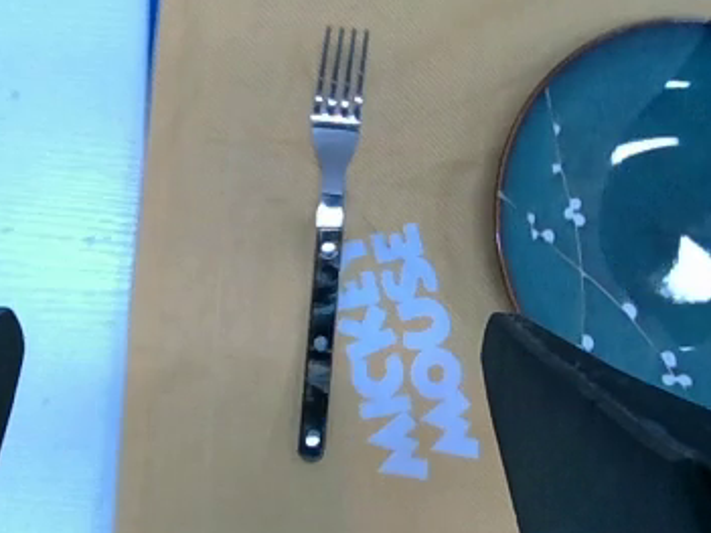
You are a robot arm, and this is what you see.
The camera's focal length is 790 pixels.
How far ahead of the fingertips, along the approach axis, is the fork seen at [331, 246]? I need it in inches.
6.4

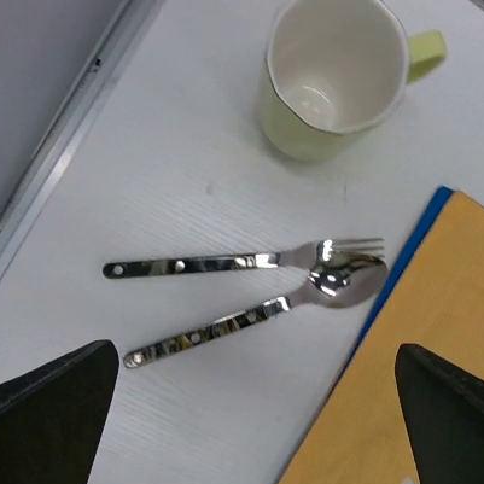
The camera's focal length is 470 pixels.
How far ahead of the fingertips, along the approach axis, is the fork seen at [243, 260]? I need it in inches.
6.8

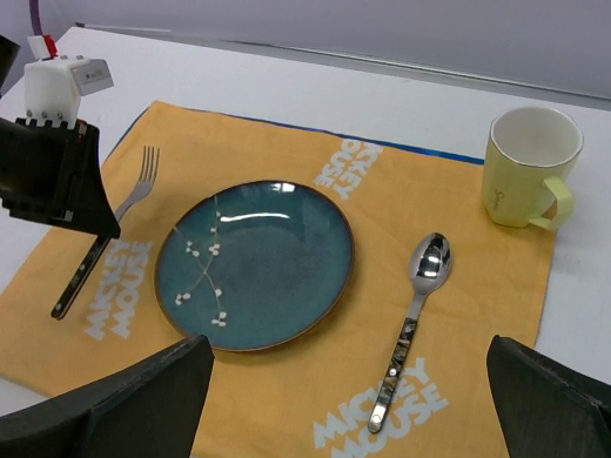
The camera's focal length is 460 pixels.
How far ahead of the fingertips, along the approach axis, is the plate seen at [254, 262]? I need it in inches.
10.4

